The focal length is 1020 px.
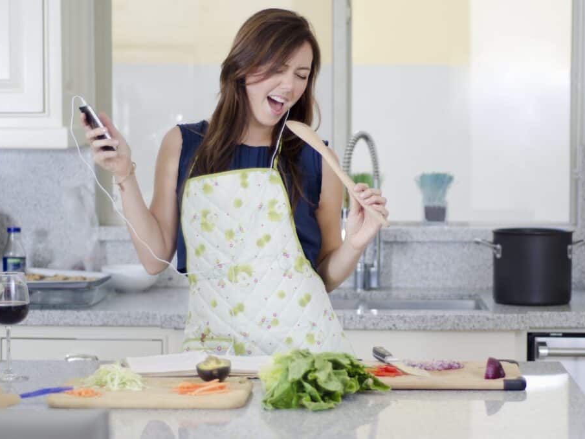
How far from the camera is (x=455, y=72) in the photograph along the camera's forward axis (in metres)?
3.61

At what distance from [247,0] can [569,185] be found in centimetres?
133

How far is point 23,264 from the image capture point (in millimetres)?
3391

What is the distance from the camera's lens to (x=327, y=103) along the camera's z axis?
3663 millimetres

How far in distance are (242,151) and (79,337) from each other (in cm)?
96

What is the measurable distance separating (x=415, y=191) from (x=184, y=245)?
1.44 metres

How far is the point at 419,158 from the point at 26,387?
208 cm

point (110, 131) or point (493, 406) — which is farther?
point (110, 131)

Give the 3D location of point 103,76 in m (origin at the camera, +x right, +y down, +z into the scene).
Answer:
(-0.69, -0.52, 3.72)

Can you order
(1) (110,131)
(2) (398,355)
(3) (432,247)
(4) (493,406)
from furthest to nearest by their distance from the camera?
(3) (432,247) → (2) (398,355) → (1) (110,131) → (4) (493,406)

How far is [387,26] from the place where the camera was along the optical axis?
3.64m

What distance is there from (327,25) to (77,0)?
2.87ft

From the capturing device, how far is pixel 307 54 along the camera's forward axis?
2.35m

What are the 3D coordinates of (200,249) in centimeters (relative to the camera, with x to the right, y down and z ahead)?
(-21, 7, 239)

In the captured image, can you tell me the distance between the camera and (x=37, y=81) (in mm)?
3229

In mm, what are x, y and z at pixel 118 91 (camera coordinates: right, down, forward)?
(-633, -464, 3707)

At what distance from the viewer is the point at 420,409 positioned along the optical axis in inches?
68.0

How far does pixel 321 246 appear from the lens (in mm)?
2537

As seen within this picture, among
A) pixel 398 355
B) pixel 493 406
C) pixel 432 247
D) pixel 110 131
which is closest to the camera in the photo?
pixel 493 406

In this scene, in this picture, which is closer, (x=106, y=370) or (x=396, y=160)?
(x=106, y=370)

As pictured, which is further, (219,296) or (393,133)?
(393,133)

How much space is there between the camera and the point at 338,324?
7.99ft

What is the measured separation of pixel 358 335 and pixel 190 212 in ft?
2.76
